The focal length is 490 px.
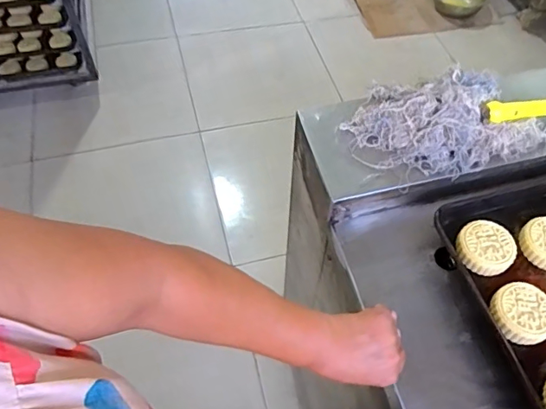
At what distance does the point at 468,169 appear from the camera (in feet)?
2.212

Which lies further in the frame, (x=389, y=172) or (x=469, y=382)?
(x=389, y=172)

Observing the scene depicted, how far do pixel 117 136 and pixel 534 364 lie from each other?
1671mm

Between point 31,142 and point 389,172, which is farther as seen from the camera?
point 31,142

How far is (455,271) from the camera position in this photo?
64.2 centimetres

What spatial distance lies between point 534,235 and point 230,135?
4.683ft

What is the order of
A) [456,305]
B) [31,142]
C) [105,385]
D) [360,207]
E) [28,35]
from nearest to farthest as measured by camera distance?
[105,385] → [456,305] → [360,207] → [28,35] → [31,142]

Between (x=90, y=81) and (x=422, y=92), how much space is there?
63.72 inches

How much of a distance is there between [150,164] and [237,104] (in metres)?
0.426

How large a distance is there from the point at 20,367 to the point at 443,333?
48.5 cm

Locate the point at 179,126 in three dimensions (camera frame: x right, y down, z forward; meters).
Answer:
(-0.359, -0.303, 1.929)

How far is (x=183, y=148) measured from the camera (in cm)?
190.0

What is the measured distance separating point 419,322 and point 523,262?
0.543 ft

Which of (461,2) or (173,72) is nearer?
(173,72)

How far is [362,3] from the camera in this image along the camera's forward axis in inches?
98.22

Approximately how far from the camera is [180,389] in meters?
1.329

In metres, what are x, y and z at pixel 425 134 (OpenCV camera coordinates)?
(0.215, -0.099, 0.680)

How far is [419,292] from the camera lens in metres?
0.629

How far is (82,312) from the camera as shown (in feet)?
1.037

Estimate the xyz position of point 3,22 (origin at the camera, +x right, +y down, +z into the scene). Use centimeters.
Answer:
(-89.2, -60.7, 168.2)

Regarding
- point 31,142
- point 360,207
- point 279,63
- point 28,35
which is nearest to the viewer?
point 360,207

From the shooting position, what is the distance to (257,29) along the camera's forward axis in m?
2.312

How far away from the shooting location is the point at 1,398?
0.239 metres
